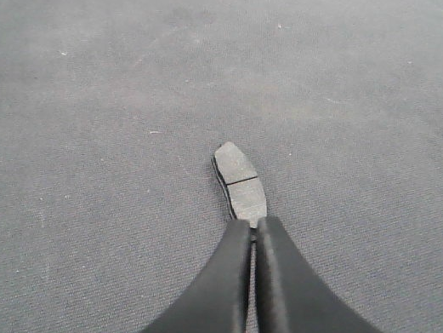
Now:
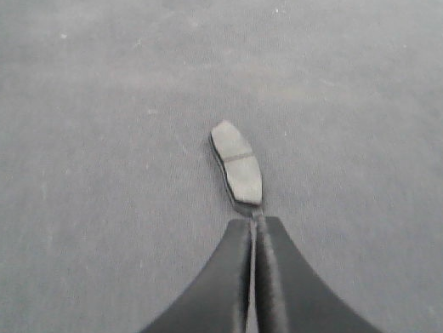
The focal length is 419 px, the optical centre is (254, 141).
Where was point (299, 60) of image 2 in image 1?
[303, 78]
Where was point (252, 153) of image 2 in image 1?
[257, 176]
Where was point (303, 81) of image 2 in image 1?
[307, 99]
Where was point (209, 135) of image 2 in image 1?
[212, 157]
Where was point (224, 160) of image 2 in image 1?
[228, 183]
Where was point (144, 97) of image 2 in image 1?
[145, 117]
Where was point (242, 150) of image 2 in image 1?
[246, 172]
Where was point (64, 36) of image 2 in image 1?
[64, 53]
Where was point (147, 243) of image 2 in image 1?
[149, 272]
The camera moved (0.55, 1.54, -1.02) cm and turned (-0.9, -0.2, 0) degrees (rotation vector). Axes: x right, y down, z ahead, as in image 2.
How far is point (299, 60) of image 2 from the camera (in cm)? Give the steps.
Match in image 1: (303, 78)
Lens distortion: small
With the camera's turn undone = (303, 78) rotated by (0.9, 0.2, 0) degrees = (305, 71)
Shift in y = 71 - 60 = 11 px
Pixels from centre = 71 - 141 = -70 px
Depth = (focal length × move down - pixels from centre × move ahead) / shift = (419 × 1.54 - (-70) × (-1.02)) / 11 = (645.26 - 71.4) / 11 = 573.86 / 11 = 52.2 cm
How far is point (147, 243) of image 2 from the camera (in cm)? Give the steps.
Match in image 1: (149, 272)
Lens distortion: small
With the camera's turn undone = (149, 272) rotated by (0.9, 0.2, 0) degrees = (151, 265)
Shift in y = 265 - 243 = 22 px
Pixels from centre = 265 - 141 = 124 px
Depth = (focal length × move down - pixels from centre × move ahead) / shift = (419 × 1.54 - 124 × (-1.02)) / 22 = (645.26 - (-126.48)) / 22 = 771.74 / 22 = 35.1 cm
